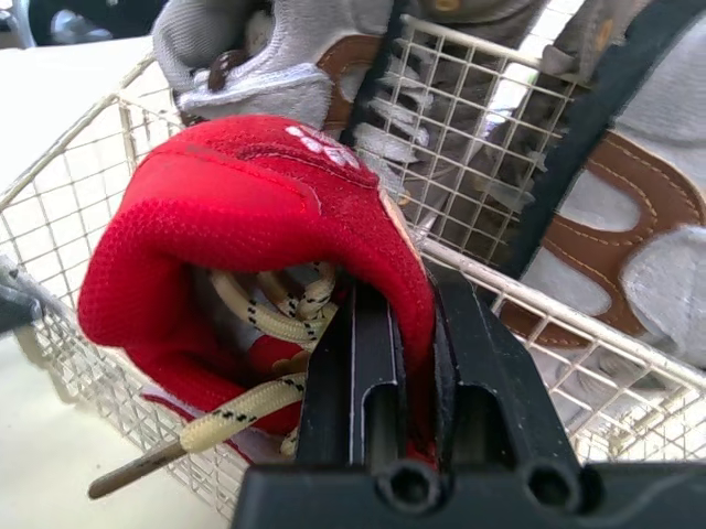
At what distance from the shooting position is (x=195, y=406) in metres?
0.088

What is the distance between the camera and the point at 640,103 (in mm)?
93

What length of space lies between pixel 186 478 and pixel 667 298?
209mm

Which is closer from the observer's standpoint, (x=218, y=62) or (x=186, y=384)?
(x=186, y=384)

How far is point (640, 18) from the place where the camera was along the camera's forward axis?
9.4 cm

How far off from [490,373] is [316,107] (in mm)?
108

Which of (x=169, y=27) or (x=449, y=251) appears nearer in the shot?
(x=449, y=251)

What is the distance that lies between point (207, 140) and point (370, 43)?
94 mm

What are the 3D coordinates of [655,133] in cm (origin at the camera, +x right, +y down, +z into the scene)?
(6.6, -2.8, 9.2)

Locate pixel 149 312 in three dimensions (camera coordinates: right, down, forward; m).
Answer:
(-0.036, 0.009, 0.076)

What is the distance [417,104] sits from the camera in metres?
0.176

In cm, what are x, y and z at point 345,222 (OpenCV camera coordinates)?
(-0.1, -0.7, 7.2)

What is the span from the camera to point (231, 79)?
0.125 m

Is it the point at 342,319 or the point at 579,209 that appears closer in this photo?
the point at 342,319

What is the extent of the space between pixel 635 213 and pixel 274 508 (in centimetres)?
9.9

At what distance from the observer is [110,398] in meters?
0.218

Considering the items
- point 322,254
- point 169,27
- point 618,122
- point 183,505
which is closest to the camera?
point 322,254

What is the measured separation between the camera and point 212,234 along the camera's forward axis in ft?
0.206

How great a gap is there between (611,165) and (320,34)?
9.1 centimetres

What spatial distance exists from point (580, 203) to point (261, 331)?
82 mm

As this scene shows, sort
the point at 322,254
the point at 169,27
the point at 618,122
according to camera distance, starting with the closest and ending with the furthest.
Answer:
the point at 322,254 < the point at 618,122 < the point at 169,27

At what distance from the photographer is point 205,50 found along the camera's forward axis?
0.444 feet

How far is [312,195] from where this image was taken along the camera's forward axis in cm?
7.2
